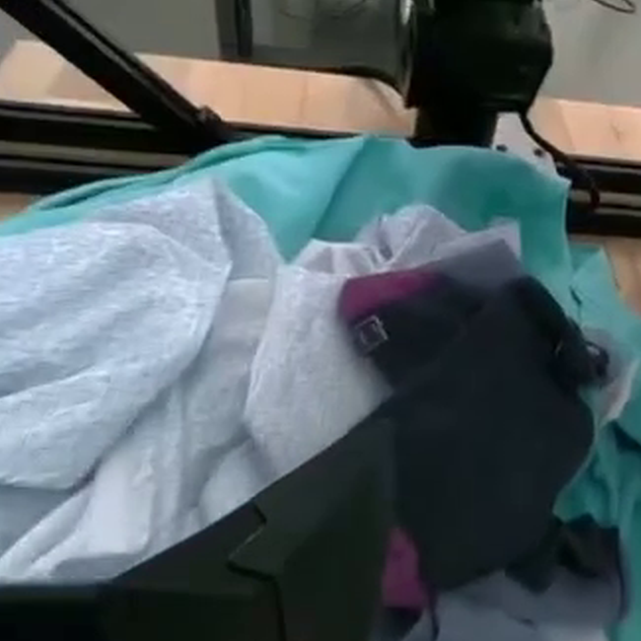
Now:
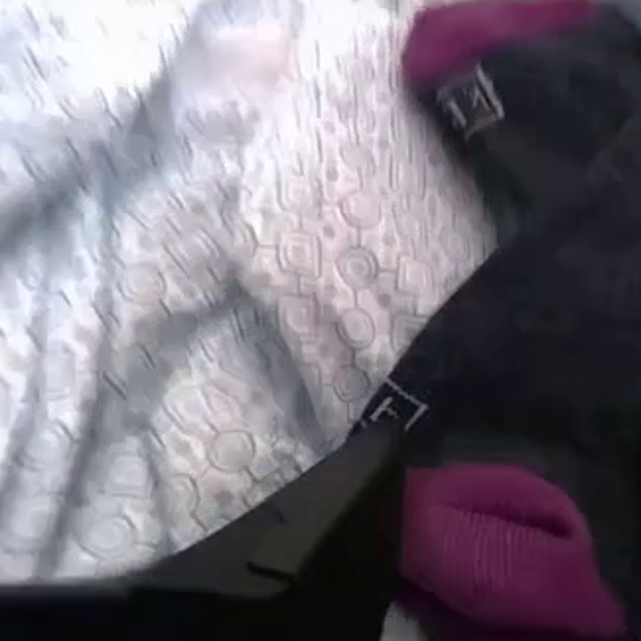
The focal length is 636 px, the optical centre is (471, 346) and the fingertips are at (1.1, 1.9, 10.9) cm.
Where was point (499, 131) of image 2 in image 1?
[385, 347]
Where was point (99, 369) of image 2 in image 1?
[182, 479]
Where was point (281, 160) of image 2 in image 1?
[267, 365]
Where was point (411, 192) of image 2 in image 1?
[334, 382]
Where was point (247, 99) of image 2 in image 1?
[251, 331]
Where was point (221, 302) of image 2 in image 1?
[238, 445]
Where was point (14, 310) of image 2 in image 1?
[143, 451]
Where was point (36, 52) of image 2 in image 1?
[152, 323]
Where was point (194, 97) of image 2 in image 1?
[223, 332]
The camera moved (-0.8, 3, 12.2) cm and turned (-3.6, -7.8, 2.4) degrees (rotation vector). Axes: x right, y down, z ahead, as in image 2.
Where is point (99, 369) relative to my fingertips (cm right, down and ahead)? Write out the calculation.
Match in image 1: (182, 479)
Lens distortion: small
Without the rotation = (182, 479) rotated by (3.6, 7.8, -2.4) degrees = (288, 442)
Disparity in x = 288 - 99 = 189 px
Pixels from centre = 288 - 471 = -183 px
Depth = (focal length * move right - pixels from centre * move ahead) / disparity = (636 * (-0.8) - (-183) * 12.2) / 189 = (-508.8 - (-2232.6)) / 189 = 1723.8 / 189 = 9.1 cm
Right of the camera = (x - centre x) * depth / focal length = (99 - 471) * 9.1 / 636 = -5.3 cm
Down from the camera = (y - centre y) * depth / focal length = (369 - 346) * 9.1 / 636 = 0.3 cm
Offset = (right, down, depth) - fingertips = (-5.3, 0.3, 9.1) - (1.1, 1.9, 10.9) = (-6.4, -1.6, -1.8) cm
Between the fingers? no
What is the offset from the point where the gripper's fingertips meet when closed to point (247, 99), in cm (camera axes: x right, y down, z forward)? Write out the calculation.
Match in image 1: (251, 331)
Lens distortion: small
Without the rotation = (251, 331) rotated by (3.6, 7.8, -2.4) degrees = (342, 299)
Disparity in y = 299 - 99 = 200 px
Pixels from centre = 299 - 346 = -47 px
Depth = (focal length * move down - pixels from centre * move ahead) / disparity = (636 * 3 - (-47) * 12.2) / 200 = (1908 - (-573.4)) / 200 = 2481.4 / 200 = 12.4 cm
Right of the camera = (x - centre x) * depth / focal length = (247 - 471) * 12.4 / 636 = -4.4 cm
Down from the camera = (y - centre y) * depth / focal length = (99 - 346) * 12.4 / 636 = -4.8 cm
Offset = (right, down, depth) - fingertips = (-4.4, -4.8, 12.4) - (1.1, 1.9, 10.9) = (-5.5, -6.7, 1.5) cm
Between the fingers? no
